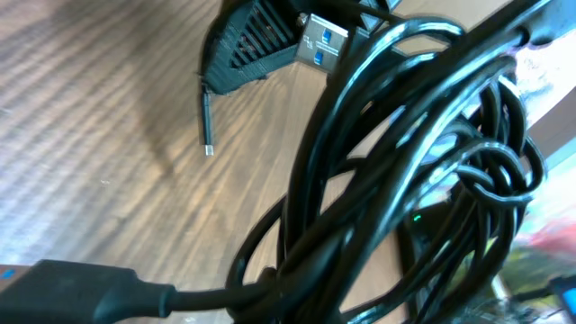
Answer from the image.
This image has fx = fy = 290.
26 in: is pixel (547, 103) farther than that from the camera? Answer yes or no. No
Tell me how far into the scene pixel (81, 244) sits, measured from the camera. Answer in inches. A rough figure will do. 5 in or so.
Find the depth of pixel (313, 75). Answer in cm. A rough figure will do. Roughly 46 cm.
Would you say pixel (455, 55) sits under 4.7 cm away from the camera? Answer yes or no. No
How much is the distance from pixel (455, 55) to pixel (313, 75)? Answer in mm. Looks like 413 mm.
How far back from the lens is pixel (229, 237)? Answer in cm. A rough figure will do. 20 cm, roughly.
